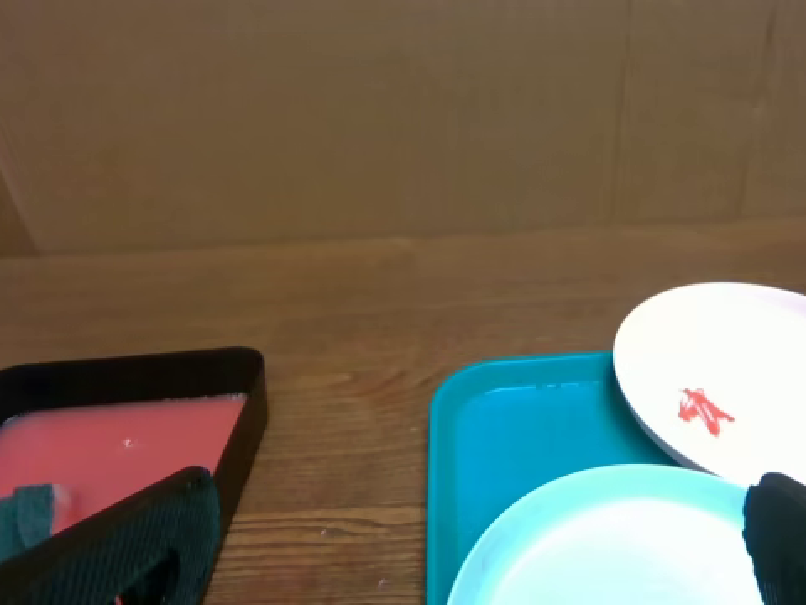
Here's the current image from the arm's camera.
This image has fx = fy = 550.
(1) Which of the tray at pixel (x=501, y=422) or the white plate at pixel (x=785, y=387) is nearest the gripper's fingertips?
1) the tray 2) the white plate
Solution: 1) the tray
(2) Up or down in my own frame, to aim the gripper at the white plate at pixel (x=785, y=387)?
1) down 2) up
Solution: 1) down
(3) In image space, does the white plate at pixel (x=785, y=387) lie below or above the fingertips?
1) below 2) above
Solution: 2) above
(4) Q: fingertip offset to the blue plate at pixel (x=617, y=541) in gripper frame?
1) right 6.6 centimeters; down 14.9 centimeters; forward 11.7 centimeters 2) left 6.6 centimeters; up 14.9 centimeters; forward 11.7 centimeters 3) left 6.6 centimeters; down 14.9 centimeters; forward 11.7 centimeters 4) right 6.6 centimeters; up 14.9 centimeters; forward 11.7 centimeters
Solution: 1) right 6.6 centimeters; down 14.9 centimeters; forward 11.7 centimeters
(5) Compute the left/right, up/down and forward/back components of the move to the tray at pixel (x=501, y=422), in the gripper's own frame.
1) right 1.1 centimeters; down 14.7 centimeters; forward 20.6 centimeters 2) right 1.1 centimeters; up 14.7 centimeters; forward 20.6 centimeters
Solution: 1) right 1.1 centimeters; down 14.7 centimeters; forward 20.6 centimeters
